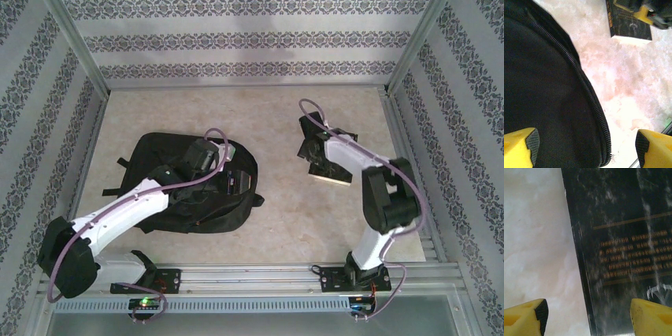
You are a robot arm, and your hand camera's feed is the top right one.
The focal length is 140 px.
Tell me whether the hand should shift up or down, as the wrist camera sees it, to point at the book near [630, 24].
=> Up
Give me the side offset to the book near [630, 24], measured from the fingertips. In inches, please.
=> Right: 4.5 inches
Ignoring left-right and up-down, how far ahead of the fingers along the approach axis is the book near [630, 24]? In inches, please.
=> 12.8 inches
